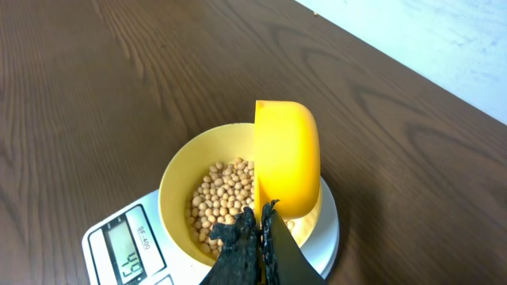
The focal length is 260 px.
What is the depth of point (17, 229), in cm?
25.7
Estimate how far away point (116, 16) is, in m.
0.51
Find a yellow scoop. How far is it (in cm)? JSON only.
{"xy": [289, 159], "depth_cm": 11.0}
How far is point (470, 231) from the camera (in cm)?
24.9
